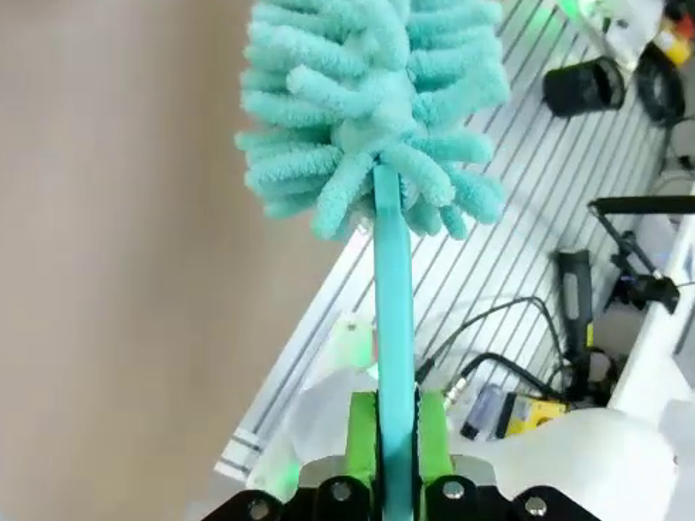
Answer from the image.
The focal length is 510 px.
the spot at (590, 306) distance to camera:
73.1 cm
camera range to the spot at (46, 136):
33.4 cm
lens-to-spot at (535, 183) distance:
71.9 cm
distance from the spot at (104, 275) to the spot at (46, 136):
11.6 cm
